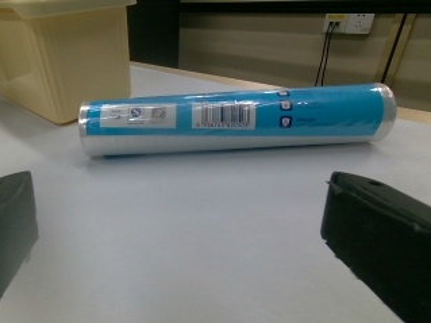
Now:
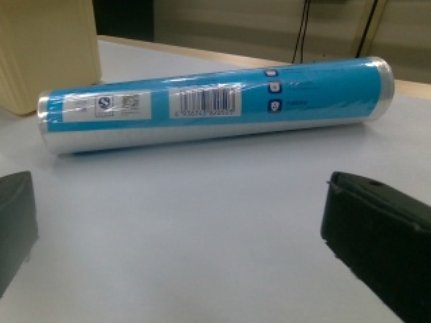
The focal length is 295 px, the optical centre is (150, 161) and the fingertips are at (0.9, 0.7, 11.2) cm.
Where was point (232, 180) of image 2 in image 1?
[245, 184]
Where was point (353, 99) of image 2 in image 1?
[357, 119]
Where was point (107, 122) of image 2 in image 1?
[137, 129]
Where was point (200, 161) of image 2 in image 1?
[217, 167]
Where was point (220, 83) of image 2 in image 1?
[237, 100]
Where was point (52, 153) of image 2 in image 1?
[87, 155]
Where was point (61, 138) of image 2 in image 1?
[97, 141]
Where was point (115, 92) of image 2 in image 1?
[145, 104]
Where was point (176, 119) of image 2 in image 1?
[197, 129]
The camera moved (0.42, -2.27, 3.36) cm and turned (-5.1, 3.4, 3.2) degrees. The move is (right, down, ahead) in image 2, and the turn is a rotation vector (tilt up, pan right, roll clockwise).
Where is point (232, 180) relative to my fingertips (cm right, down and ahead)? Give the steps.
Same point in image 1: (245, 184)
Lens distortion: small
Without the rotation = (245, 184) rotated by (5.1, -3.4, -3.2) degrees = (226, 153)
Disparity in y = 153 - 180 = -27 px
Pixels from centre = 153 - 161 = -8 px
Depth = (focal length * move down - pixels from centre * move ahead) / disparity = (295 * (-2.27) - (-8) * 3.36) / (-27) = (-669.65 - (-26.88)) / (-27) = -642.77 / (-27) = 23.8 cm
Right of the camera = (x - centre x) * depth / focal length = (232 - 150) * 23.8 / 295 = 6.6 cm
Down from the camera = (y - centre y) * depth / focal length = (180 - 161) * 23.8 / 295 = 1.5 cm
Offset = (right, down, depth) - fingertips = (6.6, 1.5, 23.8) - (0.9, 0.7, 11.2) = (5.7, 0.8, 12.6) cm
Is that point where the fingertips would close? no
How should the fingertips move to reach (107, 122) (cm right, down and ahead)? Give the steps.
Same point in image 1: (137, 129)
Lens distortion: small
Without the rotation = (137, 129) rotated by (5.1, -3.4, -3.2) degrees = (117, 103)
Disparity in y = 103 - 122 = -19 px
Pixels from centre = 103 - 161 = -58 px
Depth = (focal length * move down - pixels from centre * move ahead) / disparity = (295 * (-2.27) - (-58) * 3.36) / (-19) = (-669.65 - (-194.88)) / (-19) = -474.77 / (-19) = 25.0 cm
Right of the camera = (x - centre x) * depth / focal length = (107 - 150) * 25.0 / 295 = -3.6 cm
Down from the camera = (y - centre y) * depth / focal length = (122 - 161) * 25.0 / 295 = -3.3 cm
Offset = (right, down, depth) - fingertips = (-3.6, -3.3, 25.0) - (0.9, 0.7, 11.2) = (-4.5, -4.0, 13.8) cm
Is that point where the fingertips would close? no
